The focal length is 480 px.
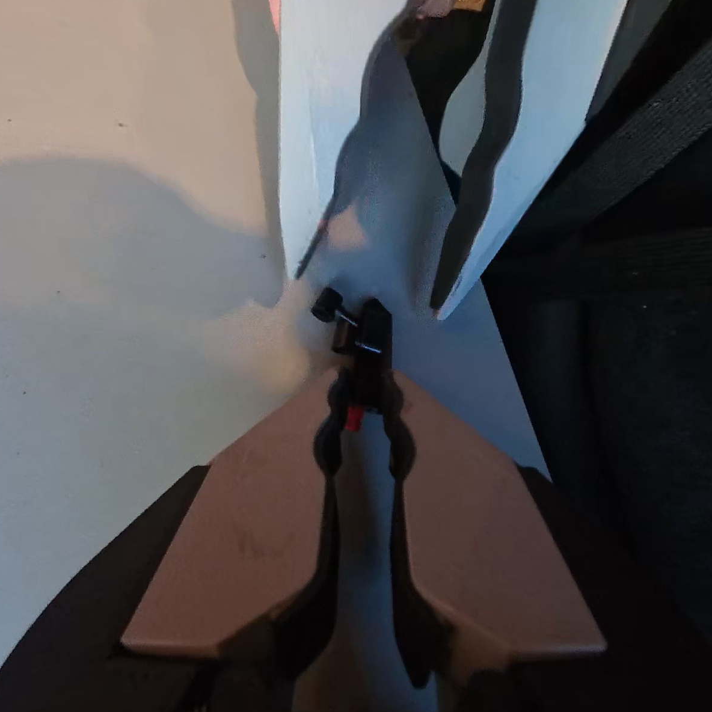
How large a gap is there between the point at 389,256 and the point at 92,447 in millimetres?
111

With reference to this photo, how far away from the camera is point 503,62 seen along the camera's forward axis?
13.6cm

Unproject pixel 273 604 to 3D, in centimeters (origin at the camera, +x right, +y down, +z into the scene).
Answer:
(-1.2, 3.6, 6.5)

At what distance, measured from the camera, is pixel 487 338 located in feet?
0.595

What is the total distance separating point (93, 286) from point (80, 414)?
36mm

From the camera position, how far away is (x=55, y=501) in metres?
0.119

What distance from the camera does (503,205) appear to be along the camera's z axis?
140 millimetres

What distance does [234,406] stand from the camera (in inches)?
5.59

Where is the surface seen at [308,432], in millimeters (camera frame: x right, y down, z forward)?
(-10, 17, 103)

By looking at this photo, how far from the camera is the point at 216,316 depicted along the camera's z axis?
0.148 metres

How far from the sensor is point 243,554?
0.073m

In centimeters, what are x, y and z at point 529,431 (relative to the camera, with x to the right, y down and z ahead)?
(6.4, 3.0, 17.7)

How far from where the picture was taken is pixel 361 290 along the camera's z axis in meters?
0.168

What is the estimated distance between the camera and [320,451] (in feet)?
0.331
